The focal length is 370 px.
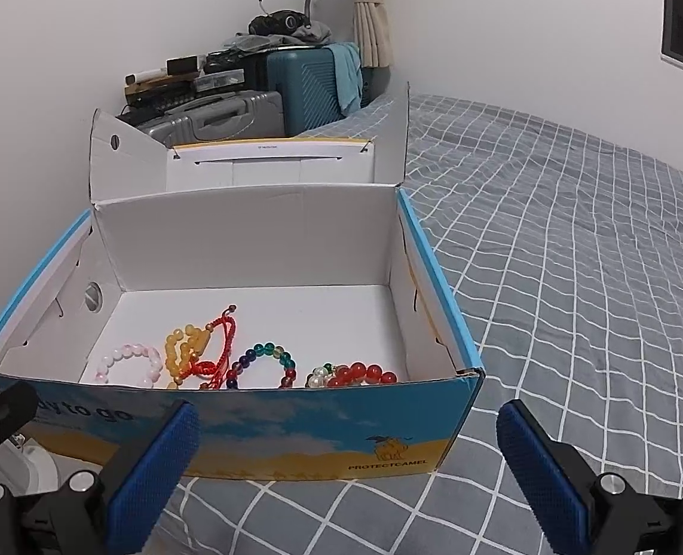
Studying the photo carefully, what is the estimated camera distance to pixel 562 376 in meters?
0.300

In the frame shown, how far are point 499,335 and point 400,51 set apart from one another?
1234mm

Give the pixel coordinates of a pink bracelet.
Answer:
(130, 365)

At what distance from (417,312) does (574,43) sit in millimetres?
1174

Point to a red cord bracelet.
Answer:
(217, 350)

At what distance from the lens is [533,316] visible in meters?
0.368

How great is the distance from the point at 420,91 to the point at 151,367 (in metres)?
1.297

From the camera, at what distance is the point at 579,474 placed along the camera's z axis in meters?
0.062

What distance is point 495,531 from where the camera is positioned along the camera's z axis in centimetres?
18.9

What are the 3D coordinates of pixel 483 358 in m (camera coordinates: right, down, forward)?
(0.133, 0.075, 0.320)

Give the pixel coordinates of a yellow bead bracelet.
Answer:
(180, 350)

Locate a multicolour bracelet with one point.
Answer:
(262, 365)

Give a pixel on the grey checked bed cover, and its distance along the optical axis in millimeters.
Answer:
(610,303), 391 millimeters

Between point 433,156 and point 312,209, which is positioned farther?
point 433,156

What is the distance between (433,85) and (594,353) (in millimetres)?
1171

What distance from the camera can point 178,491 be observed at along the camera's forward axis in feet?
0.734

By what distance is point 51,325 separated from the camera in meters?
0.260

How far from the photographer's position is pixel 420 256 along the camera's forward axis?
10.41 inches

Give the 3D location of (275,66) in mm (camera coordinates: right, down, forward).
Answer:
(-194, -620, 937)

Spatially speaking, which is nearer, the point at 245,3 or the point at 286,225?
the point at 286,225

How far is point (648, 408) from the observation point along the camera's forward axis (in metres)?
0.256

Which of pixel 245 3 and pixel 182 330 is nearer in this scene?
pixel 182 330
